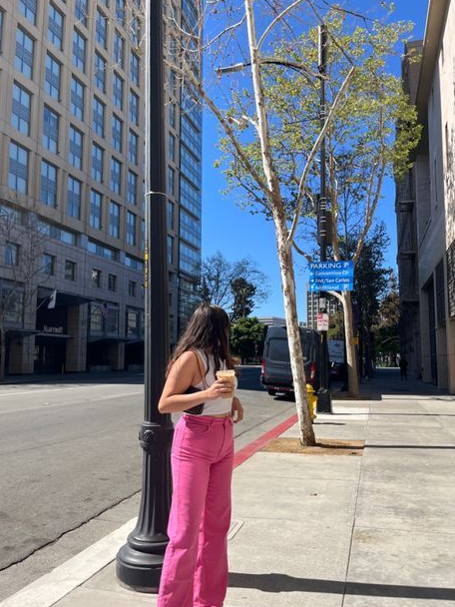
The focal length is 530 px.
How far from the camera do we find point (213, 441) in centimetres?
285

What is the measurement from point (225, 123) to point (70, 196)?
3904cm

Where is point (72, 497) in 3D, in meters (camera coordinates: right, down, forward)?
(-1.79, 2.23, 6.13)

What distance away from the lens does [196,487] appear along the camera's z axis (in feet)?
9.12

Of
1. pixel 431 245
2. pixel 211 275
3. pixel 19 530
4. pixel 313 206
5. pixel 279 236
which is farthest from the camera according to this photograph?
pixel 211 275

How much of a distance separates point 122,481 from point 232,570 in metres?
3.51

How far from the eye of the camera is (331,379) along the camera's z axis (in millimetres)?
37649

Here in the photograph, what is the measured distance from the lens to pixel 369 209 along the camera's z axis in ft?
62.3

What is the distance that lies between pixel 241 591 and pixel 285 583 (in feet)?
1.05

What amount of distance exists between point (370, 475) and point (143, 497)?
158 inches

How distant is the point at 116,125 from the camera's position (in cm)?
5329

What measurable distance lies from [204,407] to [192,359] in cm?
26

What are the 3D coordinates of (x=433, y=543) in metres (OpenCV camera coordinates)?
(1.66, 1.93, 4.29)

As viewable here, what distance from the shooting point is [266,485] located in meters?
6.18

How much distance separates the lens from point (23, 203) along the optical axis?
121 ft

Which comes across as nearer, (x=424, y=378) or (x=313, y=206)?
(x=313, y=206)

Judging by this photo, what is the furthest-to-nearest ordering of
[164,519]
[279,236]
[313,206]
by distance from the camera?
[313,206] → [279,236] → [164,519]

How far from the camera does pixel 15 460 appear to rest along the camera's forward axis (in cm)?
783

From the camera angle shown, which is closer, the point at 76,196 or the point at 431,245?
the point at 431,245

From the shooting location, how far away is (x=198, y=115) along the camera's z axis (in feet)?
237

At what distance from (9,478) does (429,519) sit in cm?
501

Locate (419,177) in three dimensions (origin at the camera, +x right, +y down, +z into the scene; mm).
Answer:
(11466, -7534, 32074)
